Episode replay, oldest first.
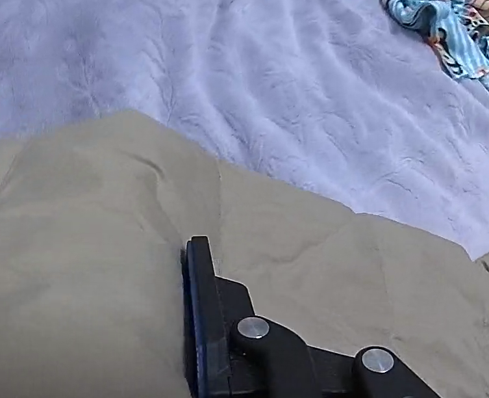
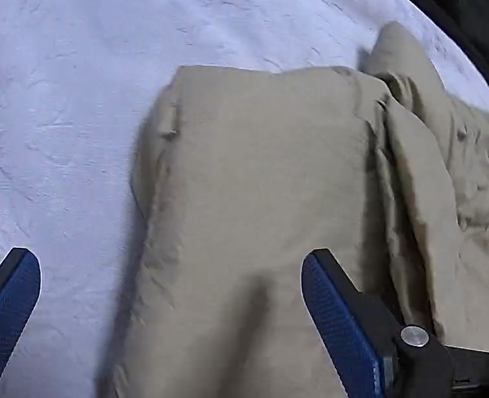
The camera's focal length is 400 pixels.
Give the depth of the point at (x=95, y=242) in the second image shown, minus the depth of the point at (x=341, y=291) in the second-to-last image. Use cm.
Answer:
-3.9 cm
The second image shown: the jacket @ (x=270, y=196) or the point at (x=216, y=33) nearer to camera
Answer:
The jacket @ (x=270, y=196)
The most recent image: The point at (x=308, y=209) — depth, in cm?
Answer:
About 18.6 cm
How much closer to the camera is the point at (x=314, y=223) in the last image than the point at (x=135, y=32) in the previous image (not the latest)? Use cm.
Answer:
7.5 cm
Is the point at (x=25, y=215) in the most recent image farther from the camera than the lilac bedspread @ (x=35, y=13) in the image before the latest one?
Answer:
No
